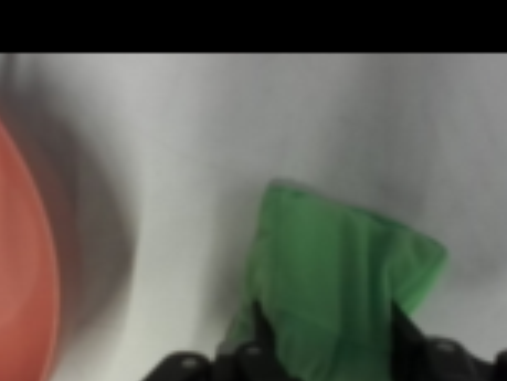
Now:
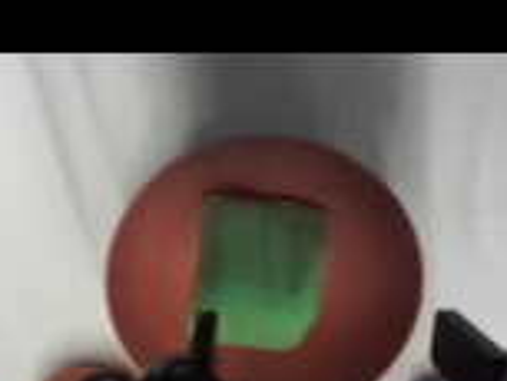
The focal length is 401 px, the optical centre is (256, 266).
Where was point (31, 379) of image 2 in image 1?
out of view
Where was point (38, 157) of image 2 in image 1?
out of view
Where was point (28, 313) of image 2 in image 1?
out of view
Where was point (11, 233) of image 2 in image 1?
out of view
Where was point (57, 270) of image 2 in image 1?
out of view
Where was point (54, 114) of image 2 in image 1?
out of view
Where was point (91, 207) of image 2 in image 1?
out of view
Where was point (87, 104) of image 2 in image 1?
out of view
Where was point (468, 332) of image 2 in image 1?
on the gripper
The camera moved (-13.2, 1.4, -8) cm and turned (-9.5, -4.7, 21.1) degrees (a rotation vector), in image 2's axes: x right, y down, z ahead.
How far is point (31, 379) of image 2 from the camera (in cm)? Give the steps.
Same point in image 1: out of view, so can't triangulate
Depth ~ 31.6 cm
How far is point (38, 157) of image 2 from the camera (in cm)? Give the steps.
Same point in image 1: out of view, so can't triangulate
Depth ~ 25.6 cm
